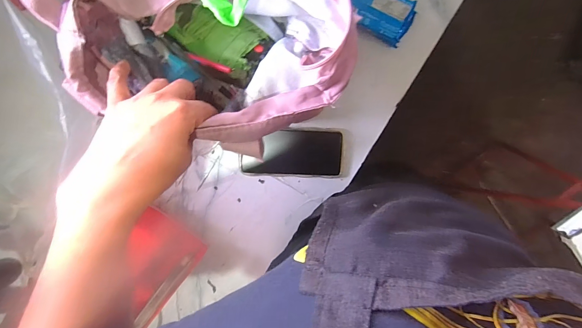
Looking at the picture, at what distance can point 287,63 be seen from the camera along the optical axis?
0.312 metres

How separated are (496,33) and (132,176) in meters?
1.691

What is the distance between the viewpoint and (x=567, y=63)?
3.777 ft

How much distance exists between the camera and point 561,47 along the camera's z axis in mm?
1167

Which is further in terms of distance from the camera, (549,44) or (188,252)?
(549,44)

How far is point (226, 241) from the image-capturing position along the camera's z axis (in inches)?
20.92

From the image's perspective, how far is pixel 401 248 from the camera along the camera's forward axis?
0.191 m

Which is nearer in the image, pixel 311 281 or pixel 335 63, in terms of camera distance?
pixel 311 281

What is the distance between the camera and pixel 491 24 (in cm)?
137.5

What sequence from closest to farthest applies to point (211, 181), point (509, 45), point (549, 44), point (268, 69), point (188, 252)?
point (268, 69), point (188, 252), point (211, 181), point (549, 44), point (509, 45)

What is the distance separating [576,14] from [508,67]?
296mm

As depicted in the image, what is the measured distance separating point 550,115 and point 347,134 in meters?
1.234

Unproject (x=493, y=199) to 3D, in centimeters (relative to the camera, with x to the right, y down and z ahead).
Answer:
(77.9, 13.7, 117.2)

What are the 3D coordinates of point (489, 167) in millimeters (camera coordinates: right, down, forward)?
(863, 15, 1321)

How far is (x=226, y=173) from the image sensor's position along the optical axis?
0.513m

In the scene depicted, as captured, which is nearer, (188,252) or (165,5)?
(165,5)

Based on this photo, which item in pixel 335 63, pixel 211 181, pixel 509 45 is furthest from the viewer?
pixel 509 45

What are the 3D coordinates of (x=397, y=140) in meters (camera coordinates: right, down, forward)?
(0.527, -0.115, 1.494)

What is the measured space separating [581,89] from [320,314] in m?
1.470

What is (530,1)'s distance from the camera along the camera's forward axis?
4.045ft

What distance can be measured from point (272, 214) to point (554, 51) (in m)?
1.378

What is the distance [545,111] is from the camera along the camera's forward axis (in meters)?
1.260

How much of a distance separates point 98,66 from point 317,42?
21.9 centimetres
